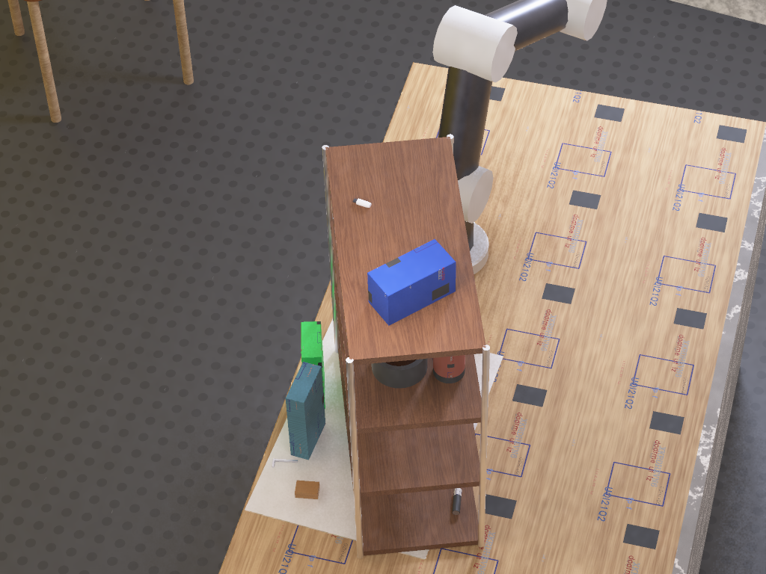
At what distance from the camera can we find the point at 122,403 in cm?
486.7

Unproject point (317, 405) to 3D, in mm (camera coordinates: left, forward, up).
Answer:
(119, 3680, -216)

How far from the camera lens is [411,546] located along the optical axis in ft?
11.719

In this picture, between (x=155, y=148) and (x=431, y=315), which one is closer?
(x=431, y=315)

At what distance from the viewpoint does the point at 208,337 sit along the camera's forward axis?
4995mm

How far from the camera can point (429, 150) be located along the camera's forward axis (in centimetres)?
345.2

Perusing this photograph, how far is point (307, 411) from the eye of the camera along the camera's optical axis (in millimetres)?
3619

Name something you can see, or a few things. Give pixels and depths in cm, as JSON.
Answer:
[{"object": "box", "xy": [411, 282], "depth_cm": 316.2}, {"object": "block", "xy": [307, 489], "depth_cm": 365.2}]

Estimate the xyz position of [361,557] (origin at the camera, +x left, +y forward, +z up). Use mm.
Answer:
(38, 3571, -478)

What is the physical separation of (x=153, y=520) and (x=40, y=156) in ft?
4.071

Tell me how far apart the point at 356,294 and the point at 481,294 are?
764 millimetres

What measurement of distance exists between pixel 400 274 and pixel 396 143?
0.369 metres

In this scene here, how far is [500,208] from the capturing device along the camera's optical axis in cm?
412.3

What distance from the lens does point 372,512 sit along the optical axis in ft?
11.882

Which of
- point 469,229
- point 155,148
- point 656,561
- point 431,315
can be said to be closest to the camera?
point 431,315

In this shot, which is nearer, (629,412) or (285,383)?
(629,412)

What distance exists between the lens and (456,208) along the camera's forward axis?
11.031ft

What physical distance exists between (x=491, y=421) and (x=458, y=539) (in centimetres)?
28.2
